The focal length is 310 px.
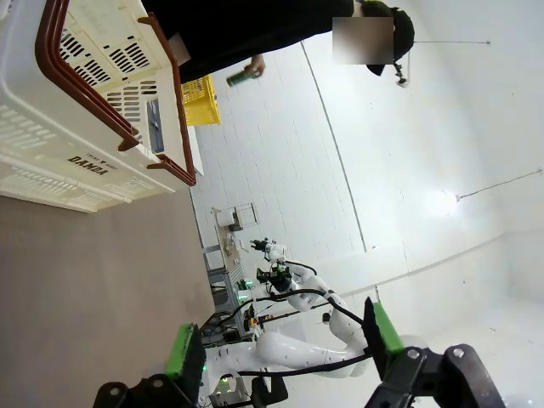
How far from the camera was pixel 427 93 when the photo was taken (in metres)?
4.136

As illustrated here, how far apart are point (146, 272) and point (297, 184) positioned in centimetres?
369.5

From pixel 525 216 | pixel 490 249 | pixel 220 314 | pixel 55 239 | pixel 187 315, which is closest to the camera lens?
pixel 55 239

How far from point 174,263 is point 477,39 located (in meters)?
4.855

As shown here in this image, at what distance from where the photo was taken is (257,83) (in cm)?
440.9

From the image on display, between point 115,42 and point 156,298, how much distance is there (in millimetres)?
556

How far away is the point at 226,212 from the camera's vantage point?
287.1cm

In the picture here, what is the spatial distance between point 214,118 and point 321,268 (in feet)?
10.408

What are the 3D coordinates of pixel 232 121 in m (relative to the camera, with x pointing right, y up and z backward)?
(-0.593, 1.293, -4.418)

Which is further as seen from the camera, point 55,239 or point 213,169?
point 213,169

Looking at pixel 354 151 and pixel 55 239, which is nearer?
pixel 55 239

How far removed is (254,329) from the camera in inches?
113.14

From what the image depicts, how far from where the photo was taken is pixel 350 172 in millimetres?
4203

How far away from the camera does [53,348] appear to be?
0.958 feet

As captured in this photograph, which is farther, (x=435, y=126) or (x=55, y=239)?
(x=435, y=126)

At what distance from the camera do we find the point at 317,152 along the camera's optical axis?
427.0 cm

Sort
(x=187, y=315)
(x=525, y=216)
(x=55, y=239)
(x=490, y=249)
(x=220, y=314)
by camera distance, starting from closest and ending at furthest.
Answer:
(x=55, y=239)
(x=187, y=315)
(x=220, y=314)
(x=525, y=216)
(x=490, y=249)

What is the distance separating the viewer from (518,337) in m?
2.816

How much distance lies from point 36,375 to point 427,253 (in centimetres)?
453.9

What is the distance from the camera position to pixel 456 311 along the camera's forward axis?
3915 mm

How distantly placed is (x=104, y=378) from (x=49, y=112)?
0.402 meters

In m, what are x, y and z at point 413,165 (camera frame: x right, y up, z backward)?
(2.028, 0.637, -4.110)

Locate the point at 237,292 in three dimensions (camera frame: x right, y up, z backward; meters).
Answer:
(-0.311, -0.738, -2.662)
